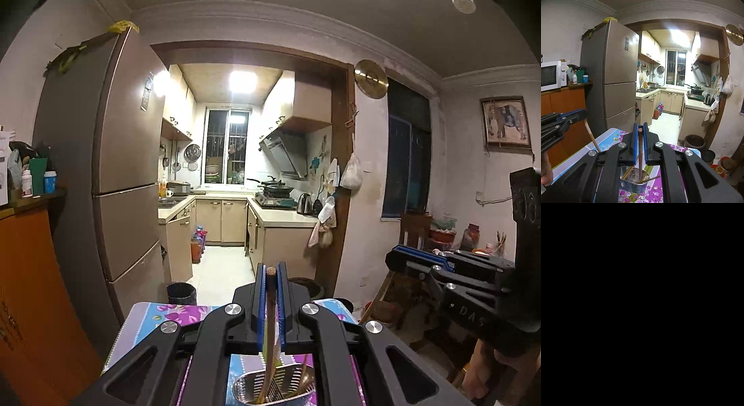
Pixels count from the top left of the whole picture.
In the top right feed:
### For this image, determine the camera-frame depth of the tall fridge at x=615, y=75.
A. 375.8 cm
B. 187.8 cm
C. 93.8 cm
C. 93.8 cm

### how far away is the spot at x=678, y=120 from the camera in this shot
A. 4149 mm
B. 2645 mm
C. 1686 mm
B. 2645 mm

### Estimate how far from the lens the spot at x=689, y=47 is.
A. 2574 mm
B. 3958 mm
A. 2574 mm

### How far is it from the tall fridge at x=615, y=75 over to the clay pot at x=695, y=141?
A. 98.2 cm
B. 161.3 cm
B. 161.3 cm

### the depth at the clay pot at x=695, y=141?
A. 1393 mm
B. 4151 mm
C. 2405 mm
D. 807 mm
A. 1393 mm

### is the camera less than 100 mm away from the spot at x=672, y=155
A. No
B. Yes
B. Yes

